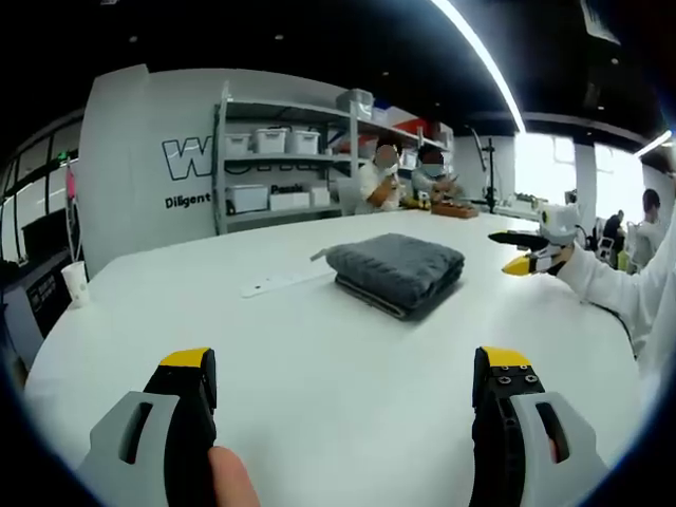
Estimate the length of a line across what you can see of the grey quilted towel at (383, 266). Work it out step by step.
Real size ~ 20.3 cm
Endpoints: (326, 252), (450, 284)
Apparent size = sqrt((450 - 326)**2 + (284 - 252)**2) = 128 px
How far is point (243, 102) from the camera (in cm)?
156.4
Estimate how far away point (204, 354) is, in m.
0.091
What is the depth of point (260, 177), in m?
2.443
